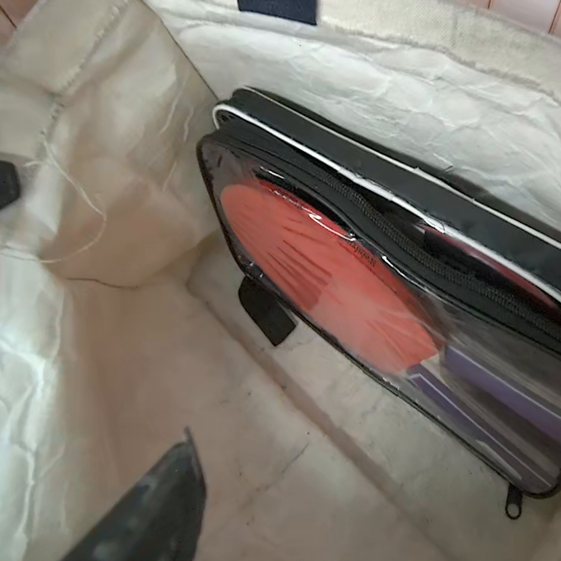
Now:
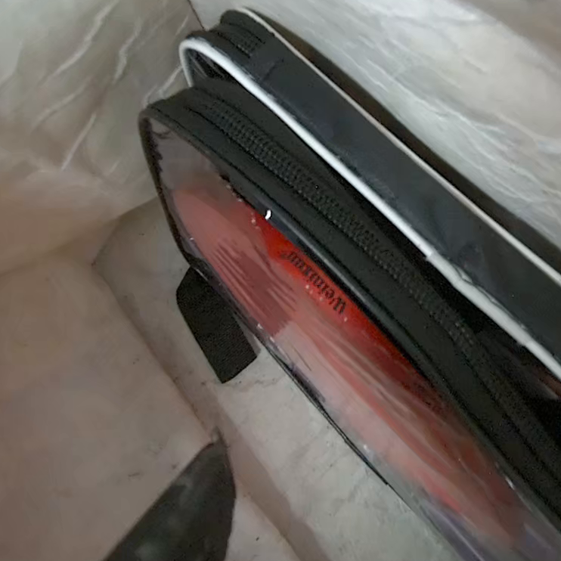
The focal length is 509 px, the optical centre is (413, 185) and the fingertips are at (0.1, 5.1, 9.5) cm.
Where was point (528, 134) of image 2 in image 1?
[366, 92]
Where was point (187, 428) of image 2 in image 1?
[254, 372]
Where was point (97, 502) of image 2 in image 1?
[202, 417]
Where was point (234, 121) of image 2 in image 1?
[245, 135]
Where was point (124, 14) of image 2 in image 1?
[184, 104]
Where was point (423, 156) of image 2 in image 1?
[338, 138]
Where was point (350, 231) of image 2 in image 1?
[319, 176]
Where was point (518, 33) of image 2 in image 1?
[331, 44]
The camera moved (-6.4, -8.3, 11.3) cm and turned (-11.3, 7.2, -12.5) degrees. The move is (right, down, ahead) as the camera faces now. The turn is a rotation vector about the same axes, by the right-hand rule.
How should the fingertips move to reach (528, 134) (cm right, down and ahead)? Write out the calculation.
In image 1: (366, 92)
Lens distortion: small
Without the rotation = (366, 92) rotated by (11.3, -7.2, 12.5) degrees = (330, -35)
Parallax in x = 330 − 528 = -198 px
Pixels from centre = 330 − 413 = -83 px
Depth = (focal length × move right − pixels from centre × move ahead) / parallax = (509 × (-6.4) − (-83) × 11.3) / (-198) = (-3257.6 − (-937.9)) / (-198) = -2319.7 / (-198) = 11.7 cm
Right of the camera = (x − centre x) × depth / focal length = (528 − 413) × 11.7 / 509 = 2.6 cm
Down from the camera = (y − centre y) × depth / focal length = (134 − 185) × 11.7 / 509 = -1.2 cm
From the fingertips = (right, down, depth) − fingertips = (2.6, -1.2, 11.7) − (0.1, 5.1, 9.5) = (2.5, -6.3, 2.2) cm
Between the fingers? no
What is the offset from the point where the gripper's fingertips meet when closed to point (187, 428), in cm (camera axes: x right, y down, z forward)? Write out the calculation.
In image 1: (254, 372)
Lens distortion: small
Without the rotation = (254, 372) rotated by (11.3, -7.2, 12.5) degrees = (163, 226)
Parallax in y = 226 − 428 = -202 px
Pixels from centre = 226 − 185 = 41 px
Depth = (focal length × move down − pixels from centre × move ahead) / parallax = (509 × (-8.3) − 41 × 11.3) / (-202) = (-4224.7 − 463.3) / (-202) = -4688 / (-202) = 23.2 cm
Right of the camera ≈ -10.3 cm
Down from the camera ≈ 10.3 cm
From the fingertips = (right, down, depth) − fingertips = (-10.3, 10.3, 23.2) − (0.1, 5.1, 9.5) = (-10.4, 5.2, 13.7) cm
Between the fingers? no
